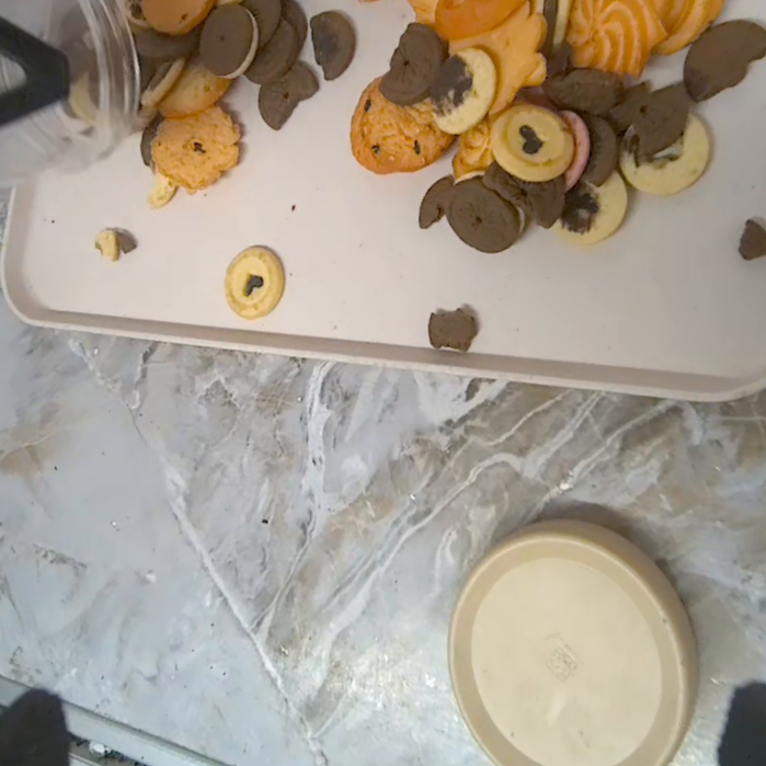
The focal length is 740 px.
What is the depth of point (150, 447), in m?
0.351
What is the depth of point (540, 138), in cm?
26.6
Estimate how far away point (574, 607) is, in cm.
24.9
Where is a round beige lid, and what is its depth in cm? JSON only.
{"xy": [570, 628], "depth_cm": 24.9}
